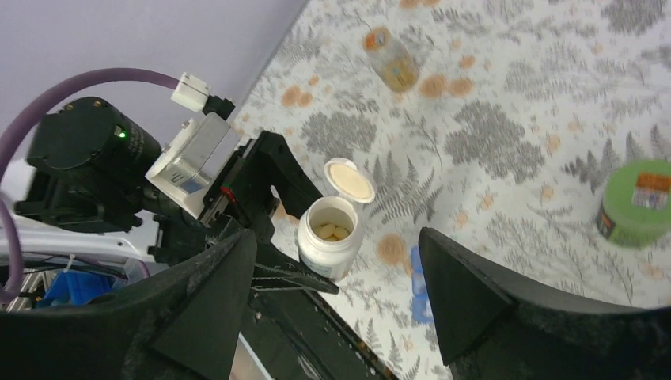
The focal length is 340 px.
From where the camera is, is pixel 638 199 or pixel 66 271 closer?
pixel 638 199

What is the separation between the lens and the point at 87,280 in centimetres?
75.0

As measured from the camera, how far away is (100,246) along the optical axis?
0.447 metres

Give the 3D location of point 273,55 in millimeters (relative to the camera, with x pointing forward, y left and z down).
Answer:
(726, 139, -294)

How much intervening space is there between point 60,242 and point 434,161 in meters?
0.494

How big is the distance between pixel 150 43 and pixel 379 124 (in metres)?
0.473

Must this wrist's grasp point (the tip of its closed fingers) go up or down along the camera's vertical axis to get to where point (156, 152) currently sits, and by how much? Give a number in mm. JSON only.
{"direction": "up", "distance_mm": 50}

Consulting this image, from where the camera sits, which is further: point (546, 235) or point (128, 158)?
point (546, 235)

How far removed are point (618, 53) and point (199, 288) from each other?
0.480 metres

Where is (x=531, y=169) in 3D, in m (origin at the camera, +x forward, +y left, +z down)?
(0.386, -0.219, -0.028)

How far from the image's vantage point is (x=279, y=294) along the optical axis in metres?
0.522

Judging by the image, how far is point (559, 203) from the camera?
0.361 m

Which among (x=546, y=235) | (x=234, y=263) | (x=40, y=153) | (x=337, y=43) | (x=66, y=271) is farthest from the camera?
(x=66, y=271)

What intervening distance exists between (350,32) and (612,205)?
50.5cm

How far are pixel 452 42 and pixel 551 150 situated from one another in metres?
0.218

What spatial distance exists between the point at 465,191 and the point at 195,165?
1.074 ft

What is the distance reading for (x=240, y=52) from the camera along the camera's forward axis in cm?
76.4

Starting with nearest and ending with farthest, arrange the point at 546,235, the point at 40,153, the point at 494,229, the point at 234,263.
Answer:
the point at 234,263 → the point at 40,153 → the point at 546,235 → the point at 494,229

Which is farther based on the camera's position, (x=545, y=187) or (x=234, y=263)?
(x=545, y=187)

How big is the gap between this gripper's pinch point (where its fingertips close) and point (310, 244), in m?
0.097

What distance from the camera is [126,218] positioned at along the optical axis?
288 millimetres

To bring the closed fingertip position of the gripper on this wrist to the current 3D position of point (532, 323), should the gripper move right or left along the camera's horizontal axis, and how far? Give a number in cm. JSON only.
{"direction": "right", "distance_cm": 3.7}

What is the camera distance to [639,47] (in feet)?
1.190

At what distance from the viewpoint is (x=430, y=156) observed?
458 millimetres

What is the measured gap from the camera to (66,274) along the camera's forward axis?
739 millimetres

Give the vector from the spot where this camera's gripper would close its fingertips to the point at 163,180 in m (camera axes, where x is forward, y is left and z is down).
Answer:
(0.056, 0.105, -0.027)

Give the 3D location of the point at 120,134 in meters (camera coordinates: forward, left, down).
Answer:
(0.231, 0.149, -0.041)
